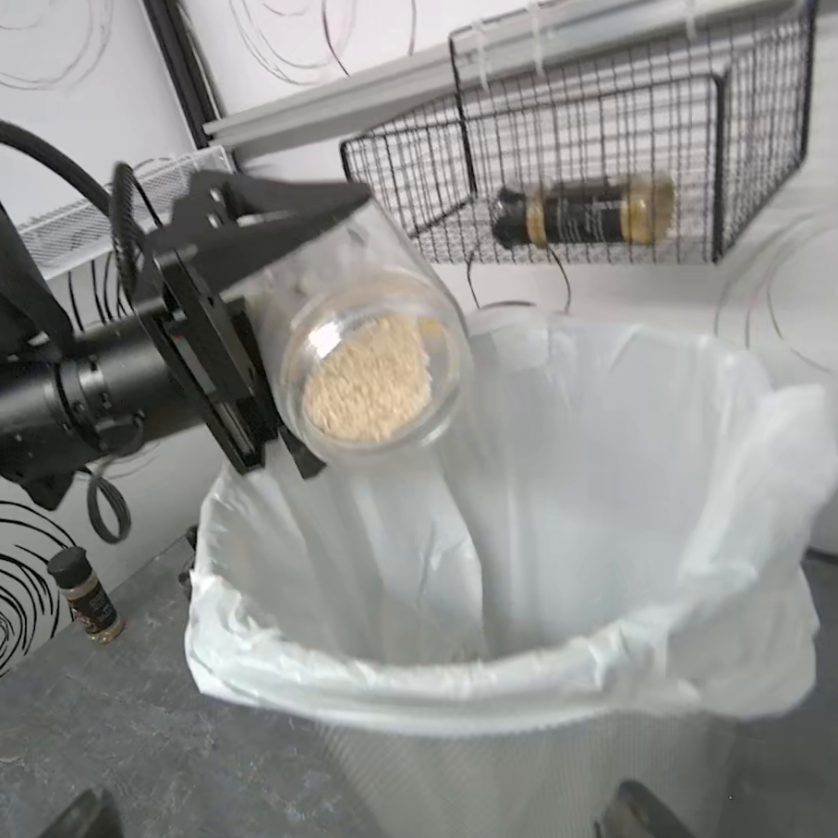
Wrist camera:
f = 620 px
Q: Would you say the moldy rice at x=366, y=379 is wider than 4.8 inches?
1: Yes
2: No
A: 2: No
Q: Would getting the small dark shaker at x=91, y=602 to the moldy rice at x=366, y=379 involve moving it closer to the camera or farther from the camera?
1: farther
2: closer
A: 2: closer
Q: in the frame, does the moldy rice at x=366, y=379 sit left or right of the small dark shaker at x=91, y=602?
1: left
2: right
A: 2: right
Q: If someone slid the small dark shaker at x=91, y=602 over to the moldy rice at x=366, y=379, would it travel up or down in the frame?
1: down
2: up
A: 2: up
